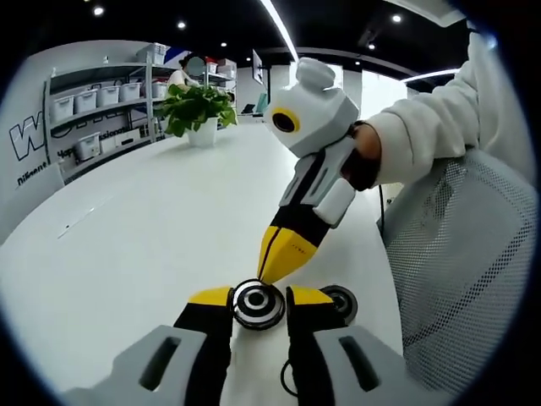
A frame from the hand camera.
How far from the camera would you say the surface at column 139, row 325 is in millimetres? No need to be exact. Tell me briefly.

Around 109 mm.

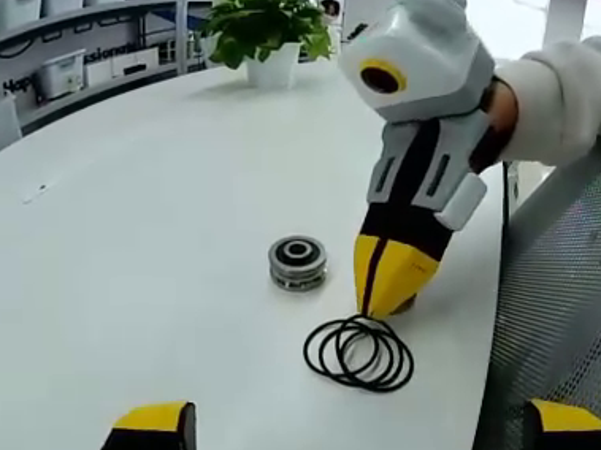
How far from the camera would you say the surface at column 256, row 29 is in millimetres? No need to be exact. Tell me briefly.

Around 746 mm.

